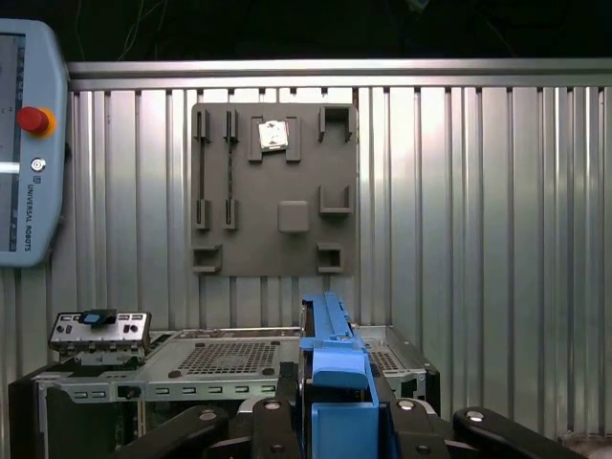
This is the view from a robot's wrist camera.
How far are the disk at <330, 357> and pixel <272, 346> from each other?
About 288 mm
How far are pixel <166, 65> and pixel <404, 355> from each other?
About 450 mm
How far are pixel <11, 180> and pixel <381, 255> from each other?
About 461 mm
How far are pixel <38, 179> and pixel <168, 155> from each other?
About 152 mm
